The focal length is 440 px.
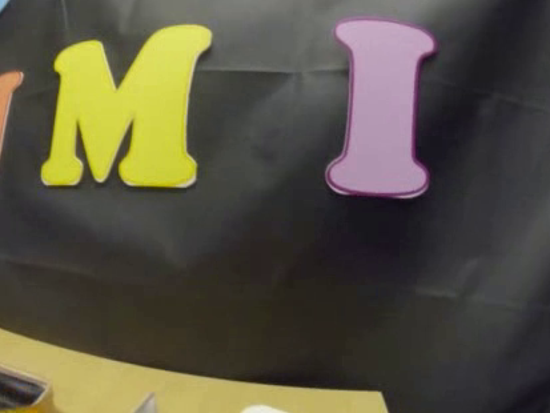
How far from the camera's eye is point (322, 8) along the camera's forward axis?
2.304 feet

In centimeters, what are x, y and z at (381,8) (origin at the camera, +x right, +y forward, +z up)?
(17.4, 68.8, 40.7)

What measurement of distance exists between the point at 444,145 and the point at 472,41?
0.769ft

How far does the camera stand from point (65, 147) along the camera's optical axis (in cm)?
78.1

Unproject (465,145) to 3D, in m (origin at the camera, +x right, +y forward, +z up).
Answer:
(0.316, 0.689, 0.130)

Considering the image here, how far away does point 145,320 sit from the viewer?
0.774 meters

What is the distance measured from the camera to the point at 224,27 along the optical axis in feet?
2.387

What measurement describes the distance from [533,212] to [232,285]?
56.1 cm

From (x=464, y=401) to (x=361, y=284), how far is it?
1.128ft

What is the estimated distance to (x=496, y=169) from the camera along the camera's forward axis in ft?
2.267

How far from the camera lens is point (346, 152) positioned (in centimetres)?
69.8

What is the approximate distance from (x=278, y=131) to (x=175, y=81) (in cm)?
22.0

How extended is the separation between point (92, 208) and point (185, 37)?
0.391m

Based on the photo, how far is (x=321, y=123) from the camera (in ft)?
2.296

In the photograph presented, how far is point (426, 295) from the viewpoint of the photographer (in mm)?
701

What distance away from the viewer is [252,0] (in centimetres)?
71.8

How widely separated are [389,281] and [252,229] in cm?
25.0

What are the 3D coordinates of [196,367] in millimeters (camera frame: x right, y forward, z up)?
(-154, 767, -336)
